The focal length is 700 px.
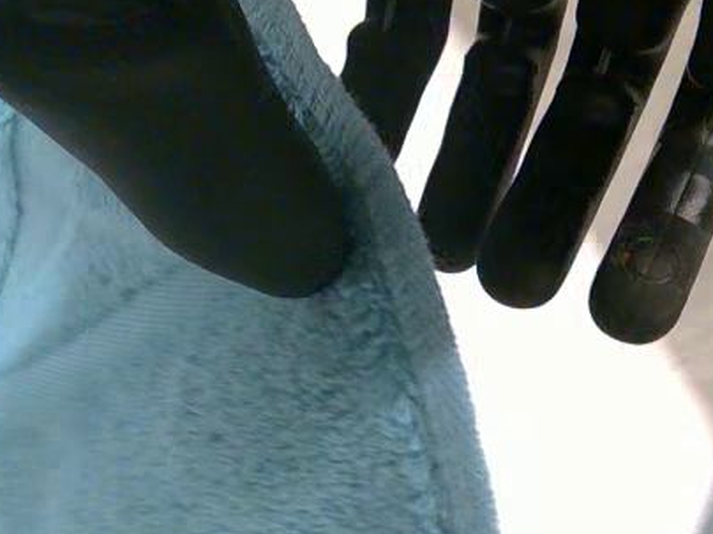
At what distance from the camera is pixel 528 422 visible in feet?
1.588

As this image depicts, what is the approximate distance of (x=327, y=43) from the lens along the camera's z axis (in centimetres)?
61.4

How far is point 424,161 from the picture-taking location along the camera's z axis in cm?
60.6

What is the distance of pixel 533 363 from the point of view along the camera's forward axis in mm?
522

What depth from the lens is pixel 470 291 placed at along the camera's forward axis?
52.1 cm

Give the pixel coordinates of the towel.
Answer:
[249, 522]

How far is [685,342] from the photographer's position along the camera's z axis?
0.679 metres
